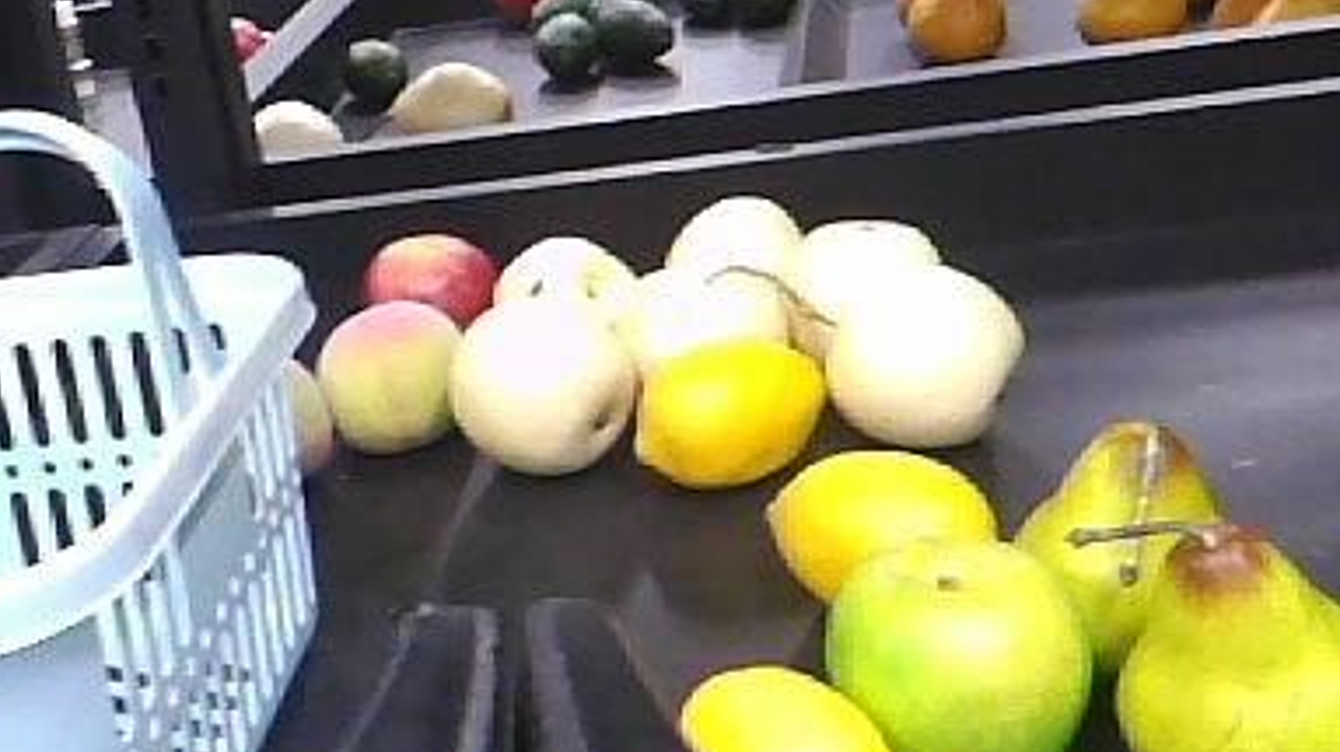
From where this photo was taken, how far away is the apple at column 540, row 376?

30.3 inches

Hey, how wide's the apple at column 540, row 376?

3.3 inches

